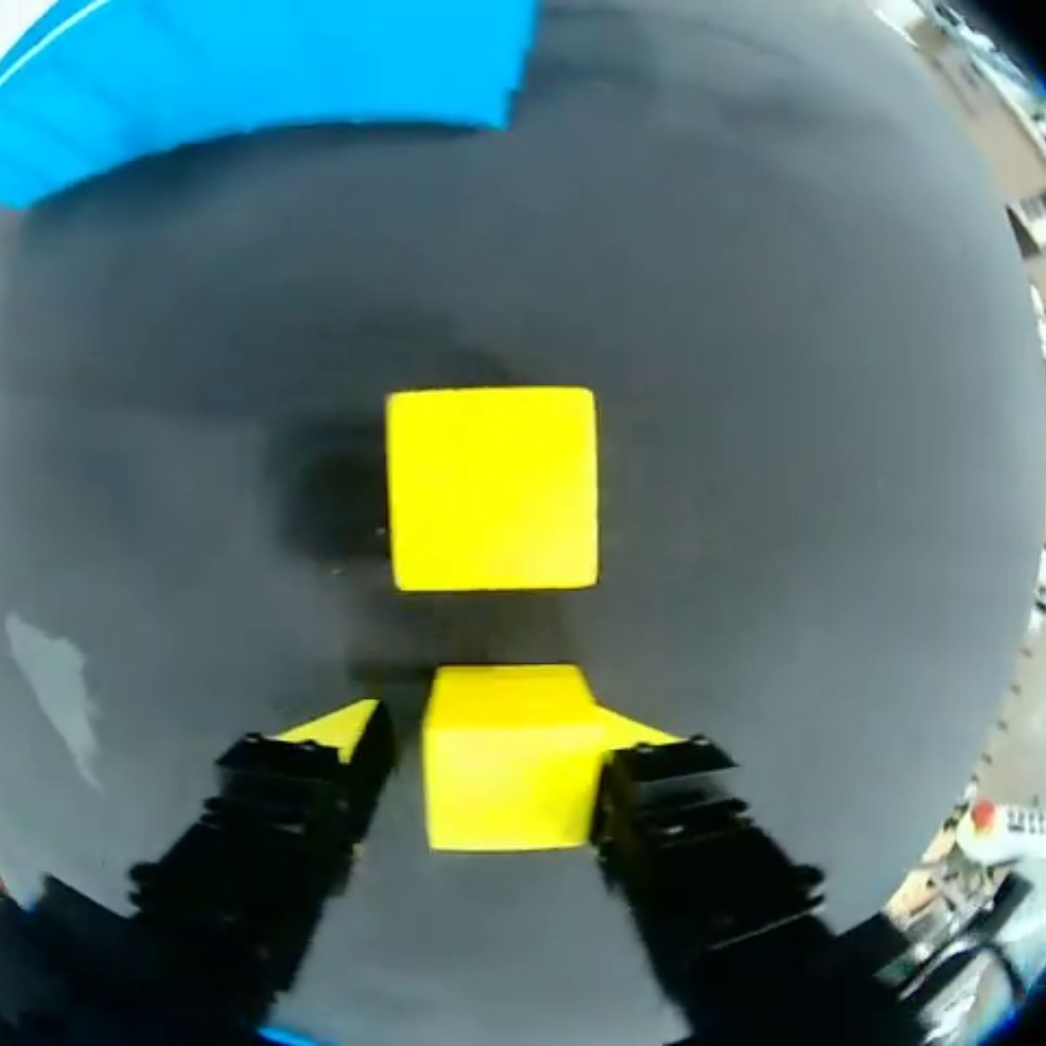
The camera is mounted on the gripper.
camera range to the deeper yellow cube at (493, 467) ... 7 centimeters
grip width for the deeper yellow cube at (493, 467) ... 3 centimeters
